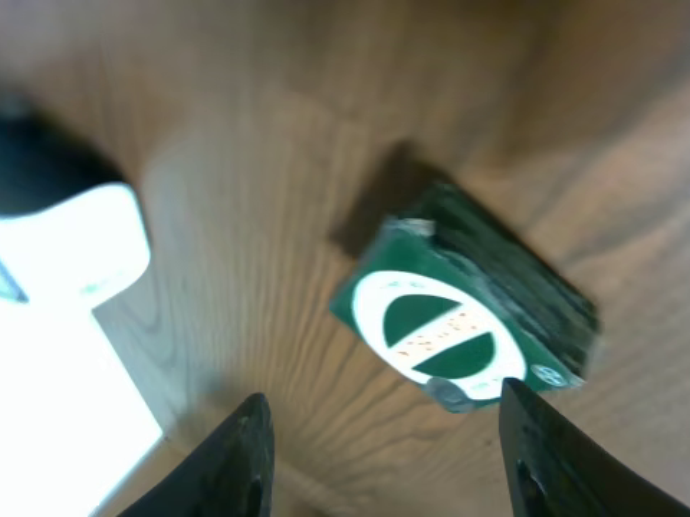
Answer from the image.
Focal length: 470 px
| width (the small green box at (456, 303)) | 6.4 centimetres |
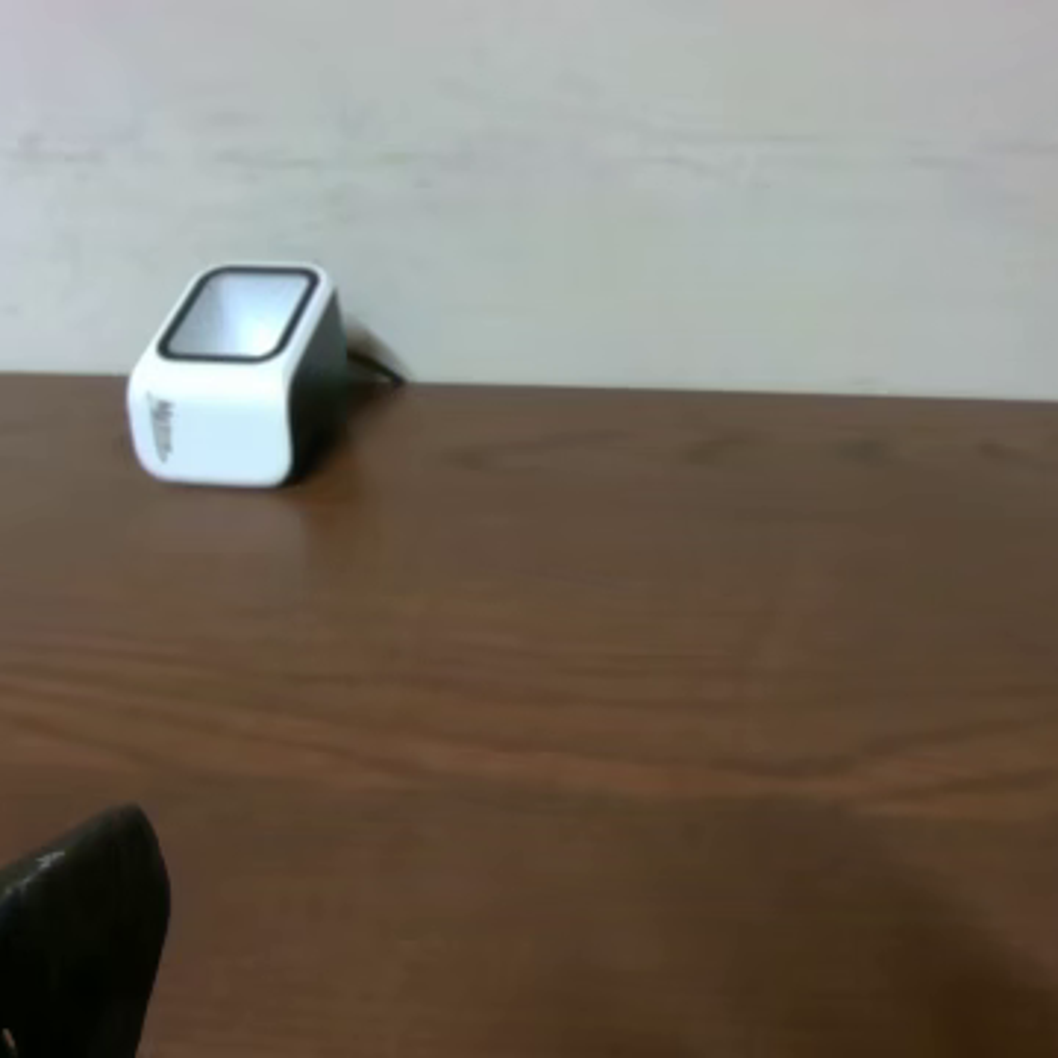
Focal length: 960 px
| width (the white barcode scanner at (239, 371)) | 11.6 centimetres |
